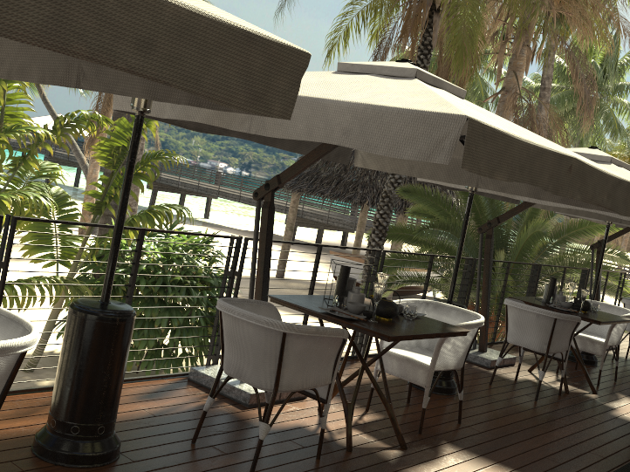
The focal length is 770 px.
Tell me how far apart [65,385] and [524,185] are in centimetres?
335

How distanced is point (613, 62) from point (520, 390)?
1577 centimetres

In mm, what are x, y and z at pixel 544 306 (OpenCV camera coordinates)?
(2133, 658, 7132)

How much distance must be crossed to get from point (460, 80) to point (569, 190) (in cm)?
1035

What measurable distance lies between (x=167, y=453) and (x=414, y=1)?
11179 mm

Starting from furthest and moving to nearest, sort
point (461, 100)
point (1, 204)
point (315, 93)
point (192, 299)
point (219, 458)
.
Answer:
1. point (192, 299)
2. point (1, 204)
3. point (461, 100)
4. point (219, 458)
5. point (315, 93)

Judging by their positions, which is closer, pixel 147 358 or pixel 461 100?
pixel 461 100

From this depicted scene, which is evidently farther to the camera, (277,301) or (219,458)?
(277,301)

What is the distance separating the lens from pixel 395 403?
5.69 metres

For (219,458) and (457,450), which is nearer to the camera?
(219,458)

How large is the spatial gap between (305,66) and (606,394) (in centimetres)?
619

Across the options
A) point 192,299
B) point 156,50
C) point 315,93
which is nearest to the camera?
point 156,50

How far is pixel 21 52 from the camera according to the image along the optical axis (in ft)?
11.0

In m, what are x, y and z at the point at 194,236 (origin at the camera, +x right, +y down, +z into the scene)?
(-1.78, 0.01, 11.52)

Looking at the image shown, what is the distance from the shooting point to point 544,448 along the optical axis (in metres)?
5.27

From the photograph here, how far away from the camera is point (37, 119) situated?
57.2 m

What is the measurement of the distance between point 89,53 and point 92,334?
6.91ft

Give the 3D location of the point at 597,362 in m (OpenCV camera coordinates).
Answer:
(3.28, 1.47, 8.89)

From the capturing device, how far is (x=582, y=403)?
22.4ft

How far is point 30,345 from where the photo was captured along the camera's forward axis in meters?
2.74

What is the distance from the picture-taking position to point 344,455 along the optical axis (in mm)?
4408

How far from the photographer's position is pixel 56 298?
9235 millimetres

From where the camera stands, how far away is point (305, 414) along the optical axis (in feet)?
16.5
